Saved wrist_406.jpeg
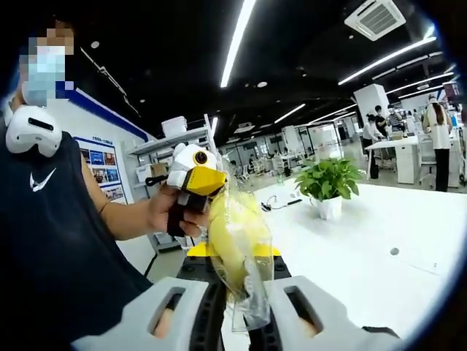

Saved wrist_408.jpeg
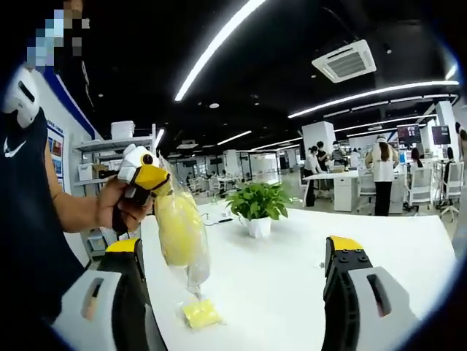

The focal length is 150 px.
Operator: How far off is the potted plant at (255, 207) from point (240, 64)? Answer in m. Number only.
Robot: 2.34
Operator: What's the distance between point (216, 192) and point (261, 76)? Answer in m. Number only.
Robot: 4.56
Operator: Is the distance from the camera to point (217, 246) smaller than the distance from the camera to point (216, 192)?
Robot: Yes
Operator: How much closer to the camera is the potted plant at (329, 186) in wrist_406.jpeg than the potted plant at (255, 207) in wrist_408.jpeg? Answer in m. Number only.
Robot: 0.15
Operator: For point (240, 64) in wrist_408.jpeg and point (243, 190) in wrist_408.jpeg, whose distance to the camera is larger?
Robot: point (240, 64) in wrist_408.jpeg
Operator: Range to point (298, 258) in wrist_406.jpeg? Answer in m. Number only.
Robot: 0.50
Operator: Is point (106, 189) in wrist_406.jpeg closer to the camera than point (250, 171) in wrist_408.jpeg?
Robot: Yes
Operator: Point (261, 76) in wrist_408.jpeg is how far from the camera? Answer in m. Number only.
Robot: 2.40
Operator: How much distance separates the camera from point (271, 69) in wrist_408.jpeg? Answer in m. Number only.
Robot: 2.16
